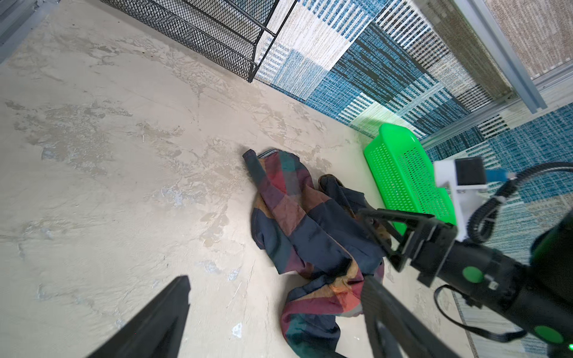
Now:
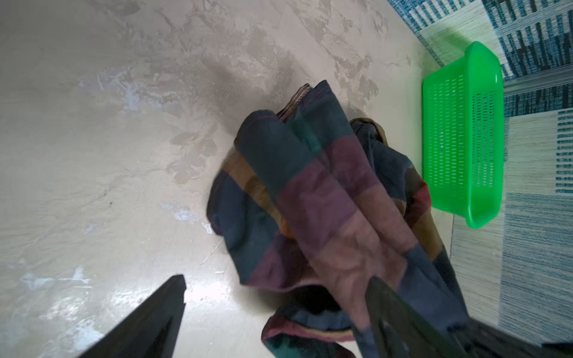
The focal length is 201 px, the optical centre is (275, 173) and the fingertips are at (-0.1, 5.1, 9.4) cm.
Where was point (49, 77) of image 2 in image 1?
[138, 195]
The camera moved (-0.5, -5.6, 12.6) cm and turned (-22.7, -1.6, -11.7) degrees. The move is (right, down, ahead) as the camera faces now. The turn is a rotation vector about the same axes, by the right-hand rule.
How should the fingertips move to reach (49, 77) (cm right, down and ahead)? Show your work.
Match in image 1: (138, 195)
Lens distortion: small
With the camera's turn undone = (138, 195) rotated by (22.7, 1.6, 11.7) degrees = (144, 85)
Disparity in x = 144 - 49 = 95 px
Pixels from centre = 144 - 275 = -131 px
Depth = (focal length * move right - pixels from centre * move ahead) / disparity = (201 * (-0.5) - (-131) * 12.6) / 95 = (-100.5 - (-1650.6)) / 95 = 1550.1 / 95 = 16.3 cm
Right of the camera ≈ -18.5 cm
Down from the camera ≈ -7.3 cm
Offset = (right, down, depth) - fingertips = (-18.5, -7.3, 16.3) - (-0.1, 5.1, 9.4) = (-18.4, -12.4, 6.9) cm
Would the fingertips close on that exact spot? no
